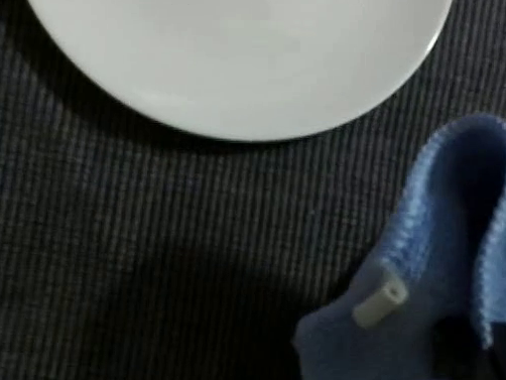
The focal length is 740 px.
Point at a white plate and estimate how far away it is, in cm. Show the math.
Location: (252, 27)
Edges: (48, 32), (438, 32)
Size in the image = 438 − 48 = 390 px
Actual size ≈ 12.3 cm
Depth = focal length × actual size ÷ size in the image = 740 × 12.3 ÷ 390 = 23.3 cm
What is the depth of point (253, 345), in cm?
23.5
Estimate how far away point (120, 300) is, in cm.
22.7
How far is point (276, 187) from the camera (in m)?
0.239
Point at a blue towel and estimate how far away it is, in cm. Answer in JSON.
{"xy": [498, 252], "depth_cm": 15.5}
